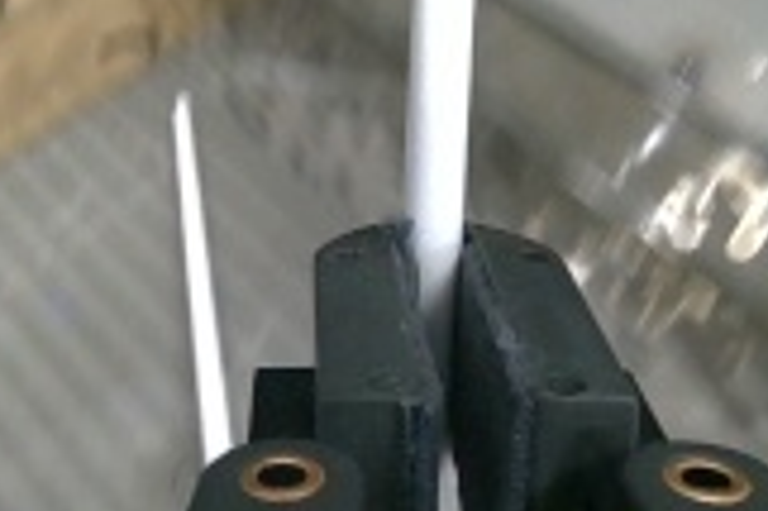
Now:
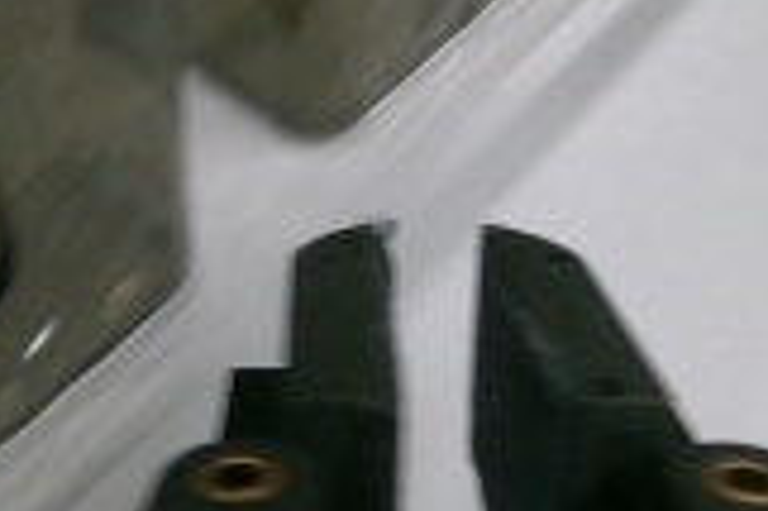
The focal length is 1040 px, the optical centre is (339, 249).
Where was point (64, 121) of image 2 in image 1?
out of view
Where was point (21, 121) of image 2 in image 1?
out of view
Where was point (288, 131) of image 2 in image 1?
out of view
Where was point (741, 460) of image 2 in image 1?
on the gripper
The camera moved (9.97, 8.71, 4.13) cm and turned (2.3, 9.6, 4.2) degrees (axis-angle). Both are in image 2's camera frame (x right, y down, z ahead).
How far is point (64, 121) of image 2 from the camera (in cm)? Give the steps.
Same point in image 1: out of view, so can't triangulate
Estimated depth ~ 12.3 cm
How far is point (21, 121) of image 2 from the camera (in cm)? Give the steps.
Same point in image 1: out of view, so can't triangulate
Estimated depth ~ 11.7 cm
